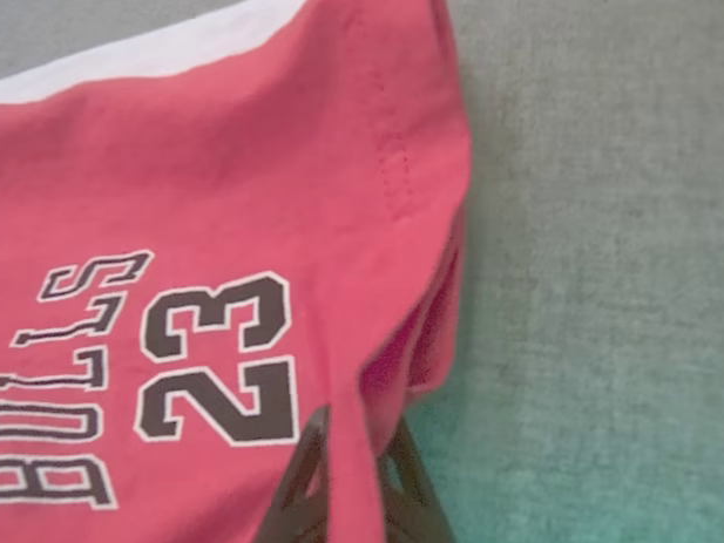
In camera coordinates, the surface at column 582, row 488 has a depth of 0.090m.
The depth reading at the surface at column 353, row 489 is 0.074m.
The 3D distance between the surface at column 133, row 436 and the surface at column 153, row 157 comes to 0.064m.
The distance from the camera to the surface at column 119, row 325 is 0.116m.
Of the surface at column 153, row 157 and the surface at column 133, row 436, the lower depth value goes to the surface at column 133, row 436.
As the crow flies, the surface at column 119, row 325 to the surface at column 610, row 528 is 0.098m.
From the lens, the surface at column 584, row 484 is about 0.090m away.
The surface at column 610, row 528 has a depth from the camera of 0.086m.
